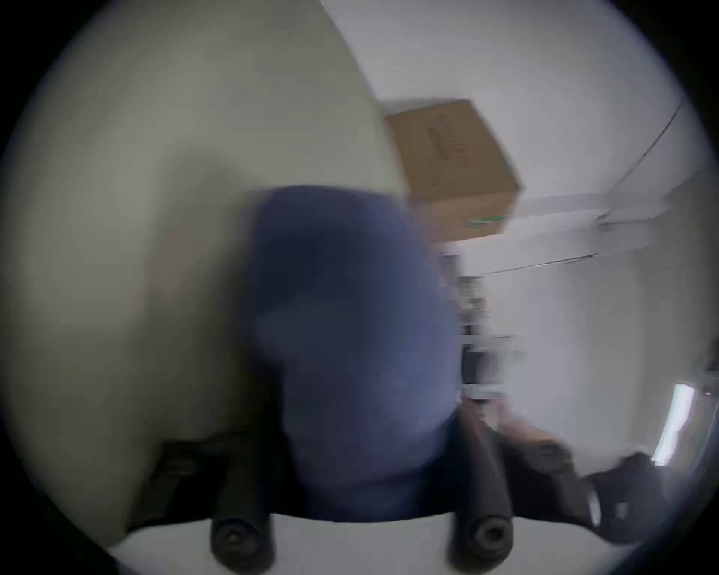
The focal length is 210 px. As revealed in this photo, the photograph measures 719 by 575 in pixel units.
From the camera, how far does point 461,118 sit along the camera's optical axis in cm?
76.2

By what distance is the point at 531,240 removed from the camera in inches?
96.27

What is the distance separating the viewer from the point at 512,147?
102.5 cm

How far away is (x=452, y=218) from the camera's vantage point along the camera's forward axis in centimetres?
92.1

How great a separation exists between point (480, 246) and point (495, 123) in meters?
2.17

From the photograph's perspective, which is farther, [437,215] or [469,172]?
[437,215]

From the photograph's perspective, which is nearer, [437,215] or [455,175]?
[455,175]

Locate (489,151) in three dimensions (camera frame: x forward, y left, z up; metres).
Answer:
(0.706, -0.576, 0.611)

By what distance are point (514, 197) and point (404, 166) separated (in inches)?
19.91

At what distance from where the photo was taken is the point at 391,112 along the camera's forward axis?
88.1 centimetres

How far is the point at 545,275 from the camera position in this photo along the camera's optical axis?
2.32m

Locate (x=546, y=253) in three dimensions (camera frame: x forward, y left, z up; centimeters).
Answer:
(233.0, -276.5, 51.0)

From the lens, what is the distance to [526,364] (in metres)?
2.29

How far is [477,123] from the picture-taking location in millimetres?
730

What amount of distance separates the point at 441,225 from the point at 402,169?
0.34 metres

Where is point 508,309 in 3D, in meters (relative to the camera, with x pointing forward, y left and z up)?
(2.528, -2.089, -0.296)

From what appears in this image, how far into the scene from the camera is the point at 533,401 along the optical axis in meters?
2.13

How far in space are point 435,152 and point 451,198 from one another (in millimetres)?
259

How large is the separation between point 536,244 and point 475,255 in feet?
3.35

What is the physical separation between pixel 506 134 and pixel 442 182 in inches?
32.92
